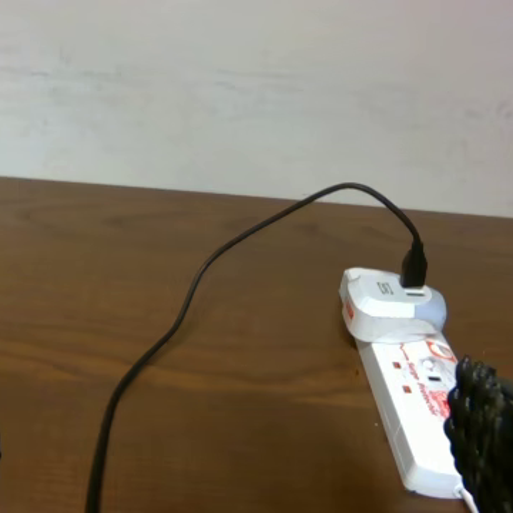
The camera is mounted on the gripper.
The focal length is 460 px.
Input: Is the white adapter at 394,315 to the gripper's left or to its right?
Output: Right
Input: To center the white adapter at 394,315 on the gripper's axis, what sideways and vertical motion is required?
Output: Right 12.9 centimeters, then down 10.3 centimeters
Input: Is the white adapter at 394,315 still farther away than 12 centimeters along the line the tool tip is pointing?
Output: Yep
